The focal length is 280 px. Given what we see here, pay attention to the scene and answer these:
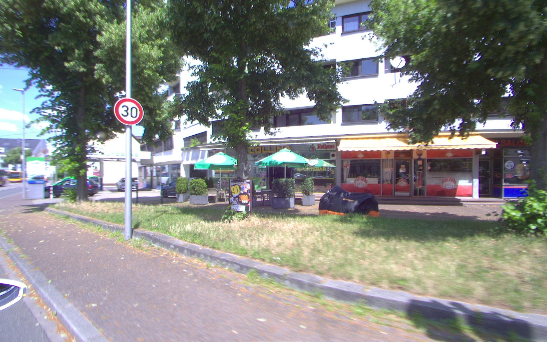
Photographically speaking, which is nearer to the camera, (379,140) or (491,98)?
(491,98)

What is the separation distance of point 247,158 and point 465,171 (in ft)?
46.7

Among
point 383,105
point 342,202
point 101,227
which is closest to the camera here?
point 383,105

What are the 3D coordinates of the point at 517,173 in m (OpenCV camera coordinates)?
(12.93, -0.11, 14.83)

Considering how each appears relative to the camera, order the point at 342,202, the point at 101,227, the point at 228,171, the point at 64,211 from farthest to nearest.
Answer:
1. the point at 228,171
2. the point at 64,211
3. the point at 342,202
4. the point at 101,227

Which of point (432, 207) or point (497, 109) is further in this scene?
point (432, 207)

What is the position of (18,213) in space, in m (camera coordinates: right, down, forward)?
(-10.36, 1.47, 11.35)

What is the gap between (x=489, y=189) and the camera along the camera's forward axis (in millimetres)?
18919

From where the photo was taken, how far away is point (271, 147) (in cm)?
1901

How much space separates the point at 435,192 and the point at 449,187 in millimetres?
750

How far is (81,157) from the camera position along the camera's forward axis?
1281cm

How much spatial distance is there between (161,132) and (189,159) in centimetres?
1149

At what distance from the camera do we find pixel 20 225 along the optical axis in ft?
28.6

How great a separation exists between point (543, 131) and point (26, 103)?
30.1 metres

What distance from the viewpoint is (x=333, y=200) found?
9.43 m

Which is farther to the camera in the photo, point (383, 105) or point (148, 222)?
point (148, 222)

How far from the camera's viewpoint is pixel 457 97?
581 cm

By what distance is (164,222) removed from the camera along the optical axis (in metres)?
7.32

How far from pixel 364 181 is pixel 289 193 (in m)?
5.87

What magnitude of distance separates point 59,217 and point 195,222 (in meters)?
6.14

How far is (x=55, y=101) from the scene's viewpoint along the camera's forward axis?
12.9 m

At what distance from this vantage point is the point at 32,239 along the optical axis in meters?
6.60

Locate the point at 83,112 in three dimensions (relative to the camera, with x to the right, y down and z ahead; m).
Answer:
(-8.69, -2.79, 12.78)
